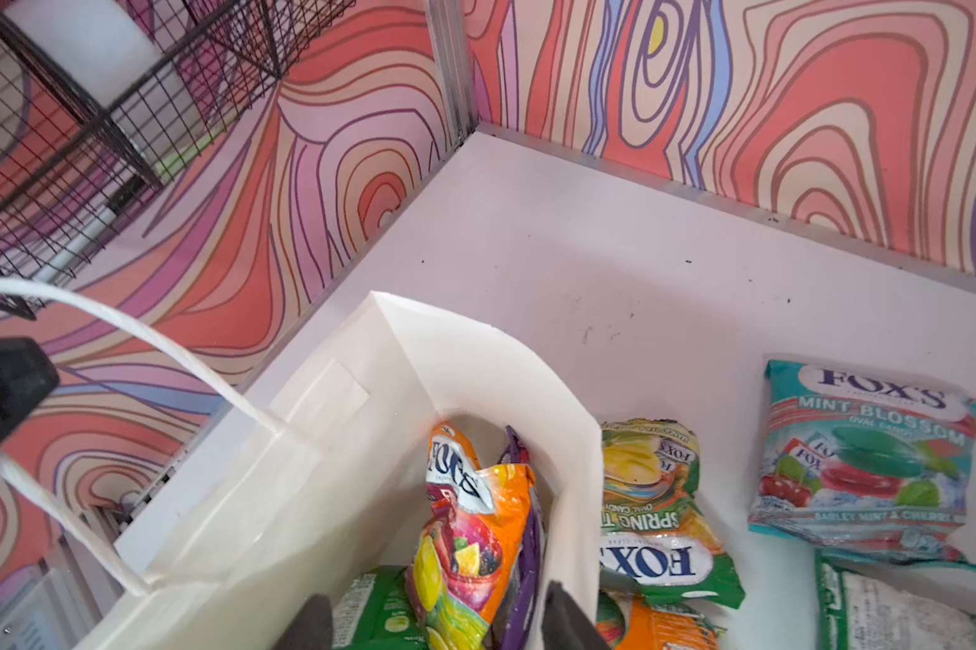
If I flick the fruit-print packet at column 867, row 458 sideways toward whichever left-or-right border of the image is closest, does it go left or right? right
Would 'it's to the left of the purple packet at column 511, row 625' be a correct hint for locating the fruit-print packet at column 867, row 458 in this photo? no
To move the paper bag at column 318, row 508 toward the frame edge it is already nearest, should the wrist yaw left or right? right
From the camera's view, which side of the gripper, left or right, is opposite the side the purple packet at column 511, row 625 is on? left
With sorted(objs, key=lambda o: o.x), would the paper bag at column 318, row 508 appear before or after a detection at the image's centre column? before
